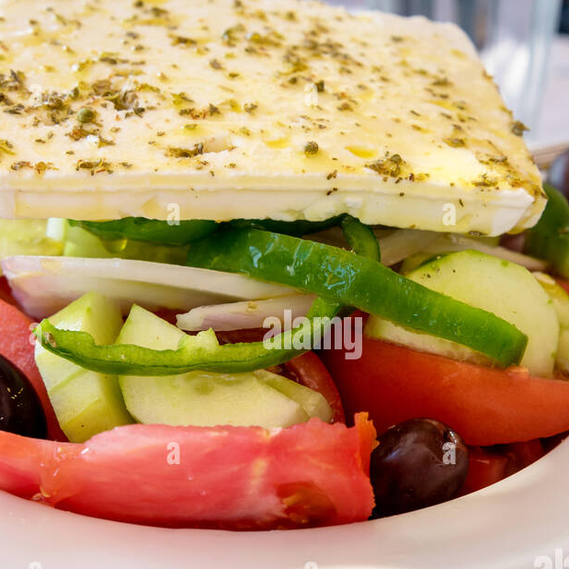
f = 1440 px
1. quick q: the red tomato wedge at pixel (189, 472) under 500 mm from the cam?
yes
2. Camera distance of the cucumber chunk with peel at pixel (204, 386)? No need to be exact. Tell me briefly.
About 263 mm from the camera.
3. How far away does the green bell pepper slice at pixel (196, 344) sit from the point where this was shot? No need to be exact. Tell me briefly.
The depth is 263 mm.
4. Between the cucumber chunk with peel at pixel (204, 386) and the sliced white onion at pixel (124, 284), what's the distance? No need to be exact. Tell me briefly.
About 36 mm, straight-line.
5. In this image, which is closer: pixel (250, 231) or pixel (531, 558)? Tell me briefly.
Pixel (531, 558), it seems.
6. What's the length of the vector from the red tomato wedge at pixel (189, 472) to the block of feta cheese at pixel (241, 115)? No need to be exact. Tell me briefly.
Close to 82 mm.
